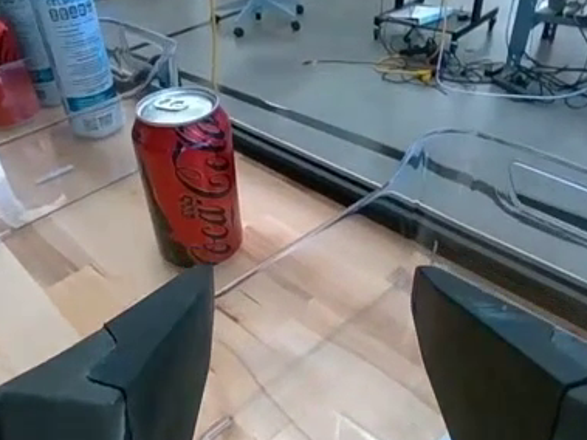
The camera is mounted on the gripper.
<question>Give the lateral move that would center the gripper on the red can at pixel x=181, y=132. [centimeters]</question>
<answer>Estimate: 6 cm to the left.</answer>
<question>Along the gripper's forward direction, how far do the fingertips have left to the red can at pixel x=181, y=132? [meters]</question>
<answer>Roughly 0.21 m.</answer>
